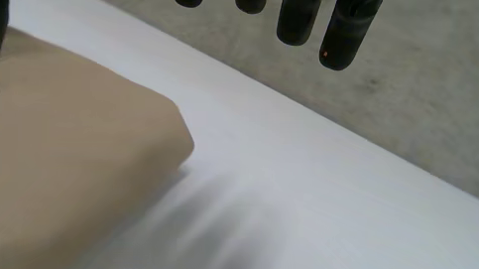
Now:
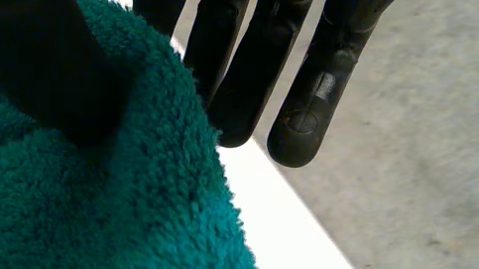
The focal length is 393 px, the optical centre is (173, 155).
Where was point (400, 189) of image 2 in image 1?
out of view
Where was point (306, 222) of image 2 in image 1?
[398, 165]
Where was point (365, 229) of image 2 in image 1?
[459, 149]
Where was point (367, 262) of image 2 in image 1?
[475, 180]
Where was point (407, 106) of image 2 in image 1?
[452, 15]
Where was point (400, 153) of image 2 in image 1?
[464, 62]
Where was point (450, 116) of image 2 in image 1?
out of view
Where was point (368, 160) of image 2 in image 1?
[433, 82]
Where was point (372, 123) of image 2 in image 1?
[423, 46]
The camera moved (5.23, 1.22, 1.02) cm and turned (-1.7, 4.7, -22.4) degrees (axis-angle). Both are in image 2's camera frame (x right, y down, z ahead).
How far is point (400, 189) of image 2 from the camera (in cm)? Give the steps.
In image 1: out of view, so can't triangulate
Estimated depth ≈ 52.2 cm
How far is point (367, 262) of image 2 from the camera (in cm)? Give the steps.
In image 1: (475, 180)
Lens distortion: too large to triangulate
Estimated depth ≈ 55.4 cm
